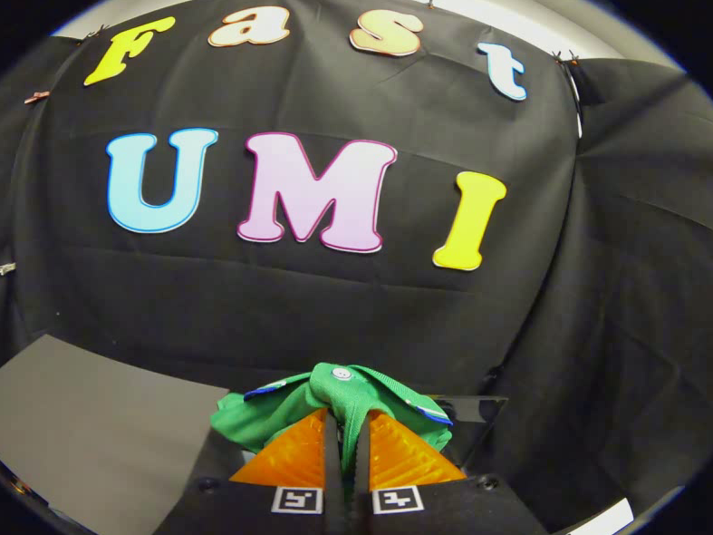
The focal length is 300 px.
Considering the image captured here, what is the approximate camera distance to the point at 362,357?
834 mm

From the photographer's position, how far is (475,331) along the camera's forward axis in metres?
0.859

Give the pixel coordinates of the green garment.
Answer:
[344, 390]

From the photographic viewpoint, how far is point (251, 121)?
60.4 centimetres

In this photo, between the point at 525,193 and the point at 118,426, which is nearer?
the point at 118,426

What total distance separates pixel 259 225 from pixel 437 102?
23.14 inches

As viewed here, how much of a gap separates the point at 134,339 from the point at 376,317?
759mm

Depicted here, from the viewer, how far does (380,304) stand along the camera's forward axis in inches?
31.25

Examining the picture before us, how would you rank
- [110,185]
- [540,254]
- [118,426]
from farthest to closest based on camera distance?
[540,254] > [110,185] > [118,426]

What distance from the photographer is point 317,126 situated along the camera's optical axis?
0.634 metres

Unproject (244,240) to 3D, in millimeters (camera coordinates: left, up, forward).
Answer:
(277, 79, 696)

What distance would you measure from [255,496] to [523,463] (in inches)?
42.26

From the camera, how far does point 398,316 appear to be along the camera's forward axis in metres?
0.810

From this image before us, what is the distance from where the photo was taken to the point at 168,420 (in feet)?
0.813

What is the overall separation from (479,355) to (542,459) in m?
0.488

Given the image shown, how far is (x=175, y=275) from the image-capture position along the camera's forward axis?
0.686 metres

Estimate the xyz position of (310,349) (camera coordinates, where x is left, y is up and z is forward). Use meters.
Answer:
(0.131, -0.265, 0.805)

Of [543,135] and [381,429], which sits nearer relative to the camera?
[381,429]
